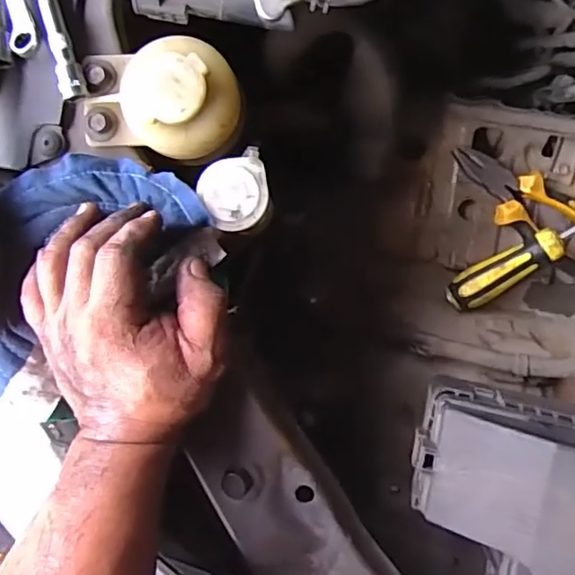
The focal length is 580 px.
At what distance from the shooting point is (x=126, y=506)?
0.965 ft

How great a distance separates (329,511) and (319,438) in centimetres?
11.6

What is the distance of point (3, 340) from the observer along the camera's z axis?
0.341 m

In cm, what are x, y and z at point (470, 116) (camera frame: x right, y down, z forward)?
(17.0, -16.0, 54.4)

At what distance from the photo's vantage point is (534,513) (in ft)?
1.161

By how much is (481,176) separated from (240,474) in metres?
0.347

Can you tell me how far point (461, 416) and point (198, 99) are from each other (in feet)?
0.821

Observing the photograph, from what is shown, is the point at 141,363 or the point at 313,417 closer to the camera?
the point at 141,363

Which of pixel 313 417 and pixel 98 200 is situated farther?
pixel 313 417

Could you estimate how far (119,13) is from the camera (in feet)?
1.174

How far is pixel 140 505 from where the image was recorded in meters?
0.302

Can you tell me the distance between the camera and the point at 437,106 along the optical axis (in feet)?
1.785

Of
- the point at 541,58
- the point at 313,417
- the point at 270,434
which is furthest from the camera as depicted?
the point at 541,58

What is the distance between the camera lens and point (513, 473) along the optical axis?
1.172ft

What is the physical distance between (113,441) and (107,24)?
0.839ft

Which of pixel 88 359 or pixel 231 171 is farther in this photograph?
pixel 231 171

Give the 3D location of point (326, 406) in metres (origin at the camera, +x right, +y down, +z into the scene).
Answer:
(0.032, 0.101, 0.510)

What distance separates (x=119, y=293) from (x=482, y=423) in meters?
0.229

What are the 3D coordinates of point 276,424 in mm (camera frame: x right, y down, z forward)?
(-8, 83, 363)

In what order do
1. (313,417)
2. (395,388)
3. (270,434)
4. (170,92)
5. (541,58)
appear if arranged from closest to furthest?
(170,92)
(270,434)
(313,417)
(395,388)
(541,58)

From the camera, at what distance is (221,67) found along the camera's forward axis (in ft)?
1.133

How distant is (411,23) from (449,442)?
1.169 feet

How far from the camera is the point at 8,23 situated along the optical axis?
347 mm
